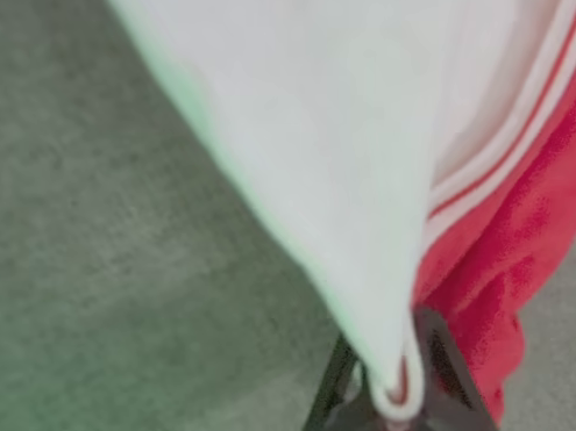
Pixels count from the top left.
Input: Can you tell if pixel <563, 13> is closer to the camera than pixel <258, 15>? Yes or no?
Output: No.
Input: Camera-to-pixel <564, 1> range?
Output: 11.7 centimeters.
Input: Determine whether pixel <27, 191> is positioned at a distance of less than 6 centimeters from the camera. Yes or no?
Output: No.
